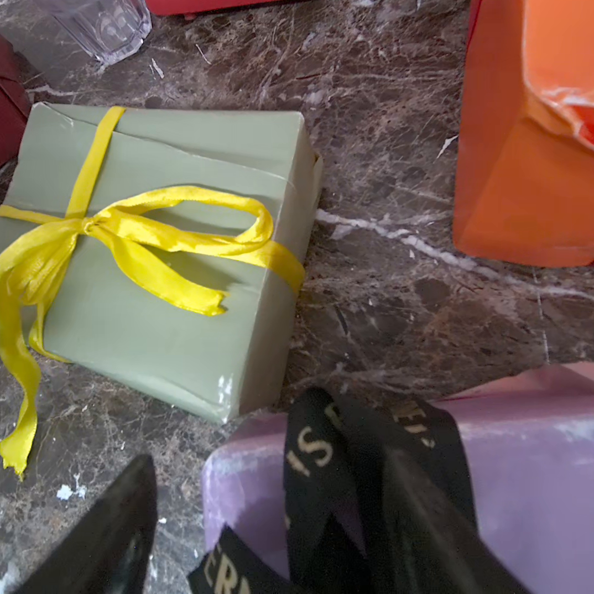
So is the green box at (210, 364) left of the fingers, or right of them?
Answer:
left
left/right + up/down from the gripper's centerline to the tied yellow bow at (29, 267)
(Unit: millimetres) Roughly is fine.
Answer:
114 to the left / 6 up
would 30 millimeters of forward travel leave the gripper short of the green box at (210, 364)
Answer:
Yes.
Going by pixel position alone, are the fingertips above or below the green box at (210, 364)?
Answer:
Below.
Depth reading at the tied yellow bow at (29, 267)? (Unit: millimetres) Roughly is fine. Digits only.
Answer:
175
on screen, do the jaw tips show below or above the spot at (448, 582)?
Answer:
Above.
